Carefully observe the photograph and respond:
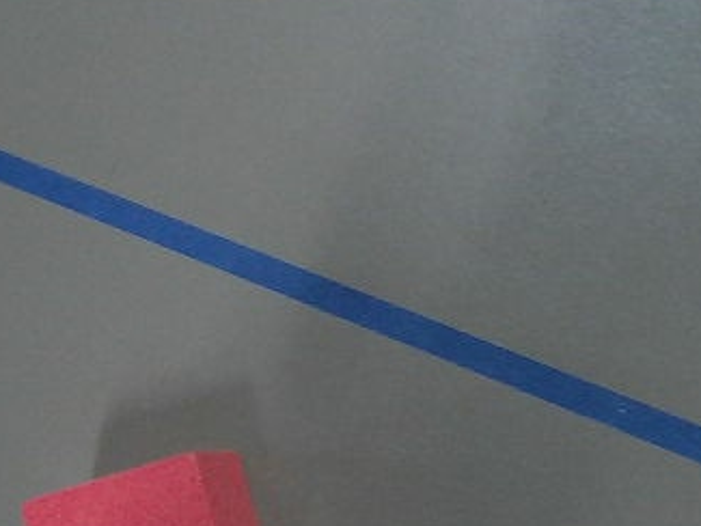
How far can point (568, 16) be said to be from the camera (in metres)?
0.299

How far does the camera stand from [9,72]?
31.7 cm

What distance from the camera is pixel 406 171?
297 mm

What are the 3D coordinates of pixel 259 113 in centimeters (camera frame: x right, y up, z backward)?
(-2.8, 4.5, -30.5)

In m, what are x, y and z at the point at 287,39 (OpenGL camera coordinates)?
(-0.019, 0.067, -0.308)

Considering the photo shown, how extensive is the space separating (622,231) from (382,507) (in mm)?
104

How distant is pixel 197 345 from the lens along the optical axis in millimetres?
296

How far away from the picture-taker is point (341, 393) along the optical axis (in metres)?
0.289

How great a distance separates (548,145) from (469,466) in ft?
0.314

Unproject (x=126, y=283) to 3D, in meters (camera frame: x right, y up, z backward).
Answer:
(-0.068, -0.006, -0.302)

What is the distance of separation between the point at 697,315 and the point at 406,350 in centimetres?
8.2

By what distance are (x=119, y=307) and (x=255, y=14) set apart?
99 millimetres

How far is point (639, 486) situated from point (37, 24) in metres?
0.230

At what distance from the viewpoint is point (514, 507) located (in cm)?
27.8

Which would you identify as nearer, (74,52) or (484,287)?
(484,287)

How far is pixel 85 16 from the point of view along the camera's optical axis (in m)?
0.317

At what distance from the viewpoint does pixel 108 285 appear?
30.3 cm

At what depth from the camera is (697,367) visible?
0.279m

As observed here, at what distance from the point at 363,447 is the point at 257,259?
64 millimetres

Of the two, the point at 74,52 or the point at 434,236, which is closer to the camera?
the point at 434,236

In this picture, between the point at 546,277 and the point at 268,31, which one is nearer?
the point at 546,277
